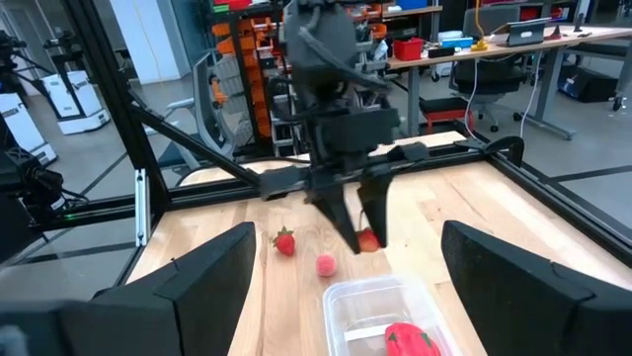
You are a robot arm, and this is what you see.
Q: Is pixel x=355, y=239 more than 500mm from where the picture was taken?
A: No
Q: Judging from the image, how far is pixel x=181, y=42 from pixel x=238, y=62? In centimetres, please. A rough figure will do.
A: The distance is about 341cm.
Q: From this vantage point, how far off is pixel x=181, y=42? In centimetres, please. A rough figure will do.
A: 512cm or so.
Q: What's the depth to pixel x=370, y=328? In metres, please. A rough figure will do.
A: Maybe 0.39m.
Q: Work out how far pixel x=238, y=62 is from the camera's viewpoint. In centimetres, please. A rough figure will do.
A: 242cm or so.
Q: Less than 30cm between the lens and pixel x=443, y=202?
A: No
